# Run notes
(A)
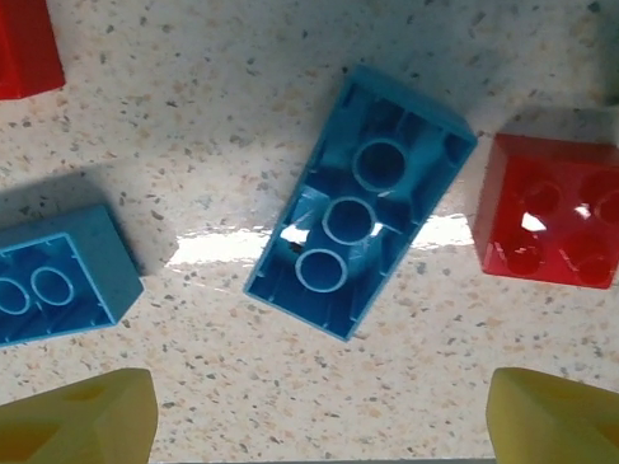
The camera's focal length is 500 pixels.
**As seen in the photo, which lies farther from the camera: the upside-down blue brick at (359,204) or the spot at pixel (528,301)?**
spot at pixel (528,301)

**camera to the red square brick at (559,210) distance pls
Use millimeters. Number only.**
114

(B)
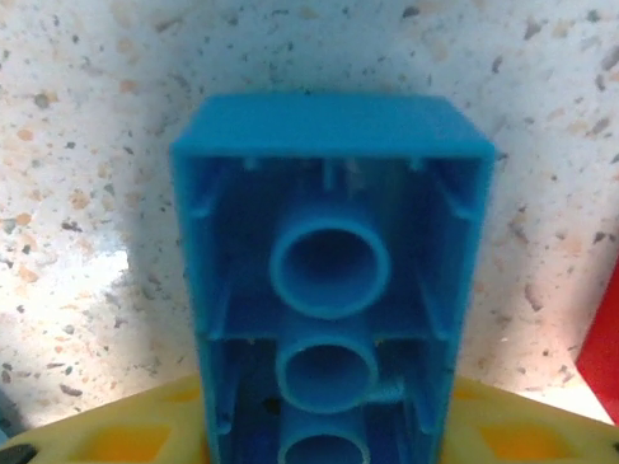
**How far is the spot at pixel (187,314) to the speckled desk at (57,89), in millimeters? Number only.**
41

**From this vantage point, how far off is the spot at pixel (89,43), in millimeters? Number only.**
65

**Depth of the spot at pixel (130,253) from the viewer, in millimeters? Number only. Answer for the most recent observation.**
81

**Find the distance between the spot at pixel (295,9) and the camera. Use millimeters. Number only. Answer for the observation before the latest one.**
122

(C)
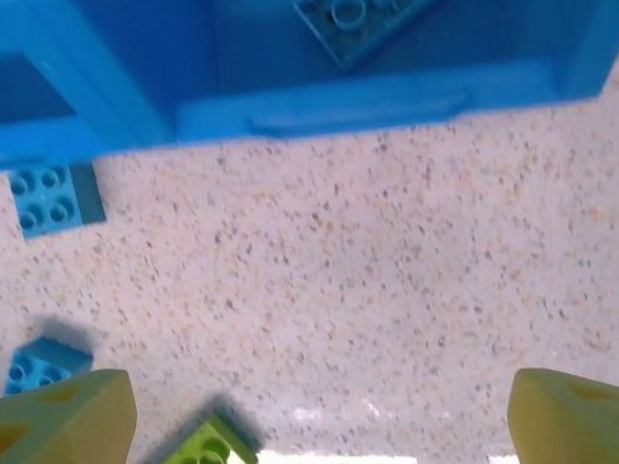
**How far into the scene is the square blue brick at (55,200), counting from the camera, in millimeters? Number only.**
226

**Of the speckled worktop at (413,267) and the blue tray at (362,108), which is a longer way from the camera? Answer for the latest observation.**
speckled worktop

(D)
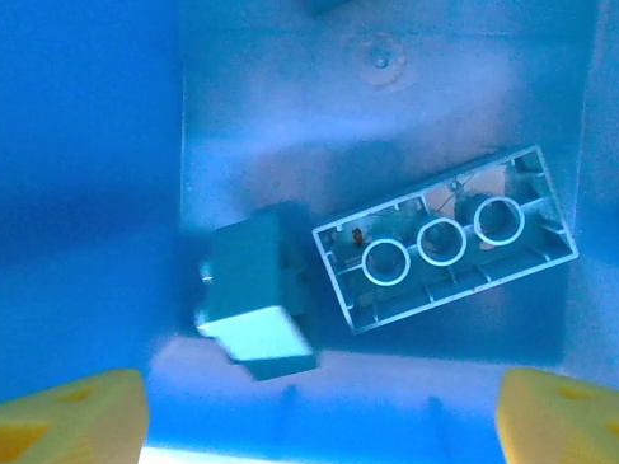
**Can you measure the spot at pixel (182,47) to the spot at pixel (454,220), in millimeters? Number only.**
101

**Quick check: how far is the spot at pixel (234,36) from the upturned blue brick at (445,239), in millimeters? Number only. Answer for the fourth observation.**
90

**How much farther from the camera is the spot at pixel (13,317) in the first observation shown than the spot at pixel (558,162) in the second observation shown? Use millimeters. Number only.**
88

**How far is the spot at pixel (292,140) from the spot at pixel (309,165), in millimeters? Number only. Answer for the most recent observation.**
10

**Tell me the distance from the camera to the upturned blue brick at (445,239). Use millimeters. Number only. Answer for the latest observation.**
143

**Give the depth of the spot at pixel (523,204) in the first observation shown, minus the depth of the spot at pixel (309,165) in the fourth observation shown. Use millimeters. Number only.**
-42

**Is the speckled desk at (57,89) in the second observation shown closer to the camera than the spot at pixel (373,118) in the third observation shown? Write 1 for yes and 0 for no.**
1

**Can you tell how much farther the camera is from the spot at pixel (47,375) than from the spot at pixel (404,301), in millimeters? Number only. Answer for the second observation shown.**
26

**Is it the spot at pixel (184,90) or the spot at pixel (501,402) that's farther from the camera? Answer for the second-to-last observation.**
spot at pixel (501,402)

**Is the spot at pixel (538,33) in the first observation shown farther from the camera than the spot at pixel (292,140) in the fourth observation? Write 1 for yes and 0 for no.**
0

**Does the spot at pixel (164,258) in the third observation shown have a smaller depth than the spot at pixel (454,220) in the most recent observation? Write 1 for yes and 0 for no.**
0

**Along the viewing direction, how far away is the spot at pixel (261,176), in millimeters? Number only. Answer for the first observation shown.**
143

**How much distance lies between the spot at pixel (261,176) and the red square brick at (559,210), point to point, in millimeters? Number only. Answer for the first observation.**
78

